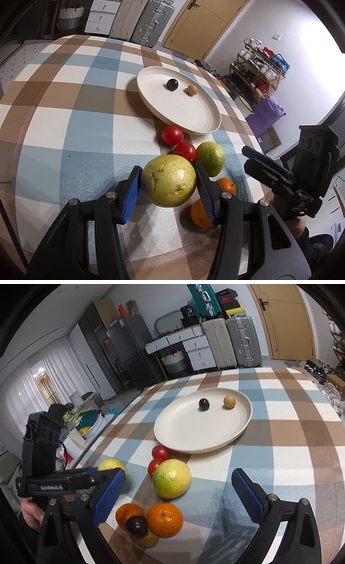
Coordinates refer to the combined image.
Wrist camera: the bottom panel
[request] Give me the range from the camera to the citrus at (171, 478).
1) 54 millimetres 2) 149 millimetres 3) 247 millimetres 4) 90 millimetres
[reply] 2)
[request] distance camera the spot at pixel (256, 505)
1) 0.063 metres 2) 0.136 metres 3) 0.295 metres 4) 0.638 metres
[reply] 1)
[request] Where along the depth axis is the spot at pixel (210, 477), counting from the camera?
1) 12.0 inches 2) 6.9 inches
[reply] 2)
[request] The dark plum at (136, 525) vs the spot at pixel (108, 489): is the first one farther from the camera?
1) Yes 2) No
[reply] 1)
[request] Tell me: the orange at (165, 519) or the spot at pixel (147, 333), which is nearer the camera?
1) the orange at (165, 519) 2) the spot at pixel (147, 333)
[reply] 1)
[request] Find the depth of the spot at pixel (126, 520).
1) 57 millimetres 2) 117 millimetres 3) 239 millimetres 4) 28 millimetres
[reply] 2)
